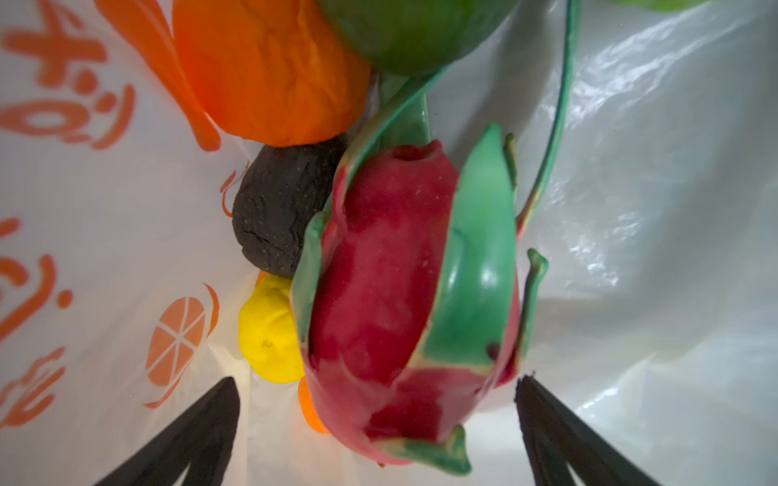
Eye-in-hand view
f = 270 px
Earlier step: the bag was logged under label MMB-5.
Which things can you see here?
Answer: A dragon fruit, an orange rounded item, a dark lump, a yellow item, some green items, a printed plastic bag and two dark gripper tips.
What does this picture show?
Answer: A gripper's two dark fingertips are on either side of a red and green dragon fruit, which lies with other colourful items in a whitish plastic bag printed in orange.
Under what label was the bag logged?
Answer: The bag was logged under label MMB-5.
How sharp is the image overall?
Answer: Somewhat soft, with blurry edges
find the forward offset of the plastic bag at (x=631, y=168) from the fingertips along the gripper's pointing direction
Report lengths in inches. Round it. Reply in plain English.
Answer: Depth-wise, along the approach, the plastic bag at (x=631, y=168) lies in front of the fingers by 2 inches.
